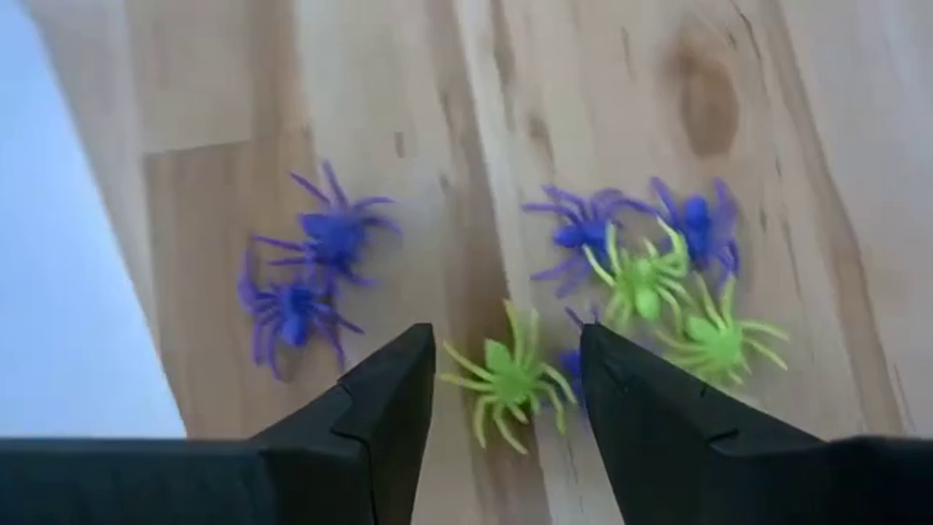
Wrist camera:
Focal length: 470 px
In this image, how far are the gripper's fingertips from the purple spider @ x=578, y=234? Approx. 1.4 in
